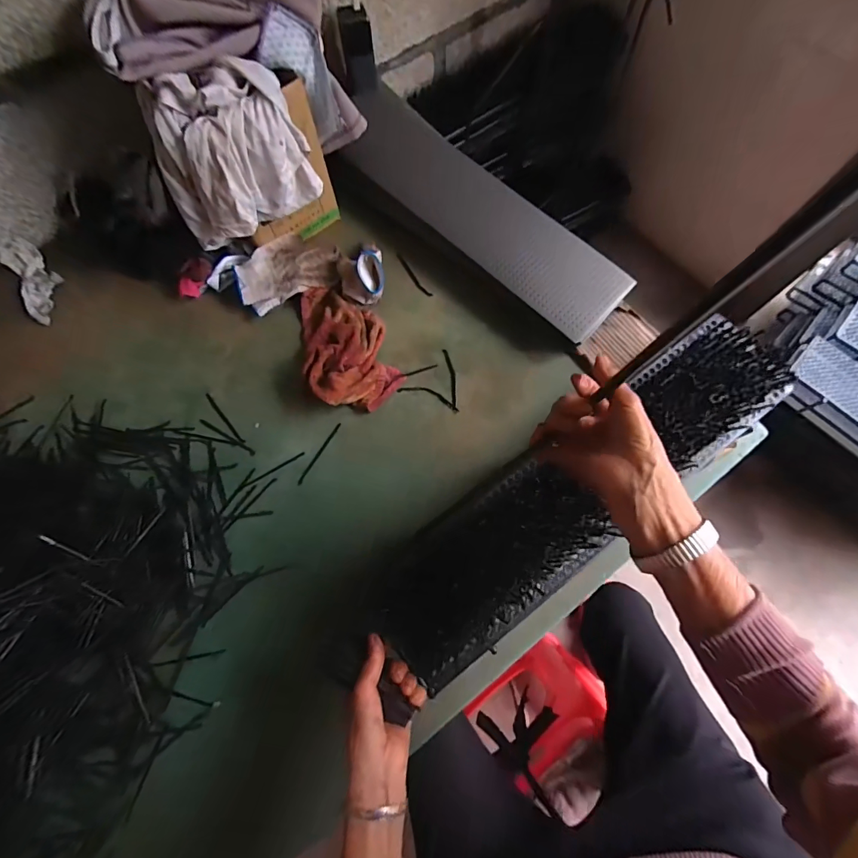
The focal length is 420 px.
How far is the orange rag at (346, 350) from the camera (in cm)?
66.8
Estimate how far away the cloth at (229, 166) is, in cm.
56.6
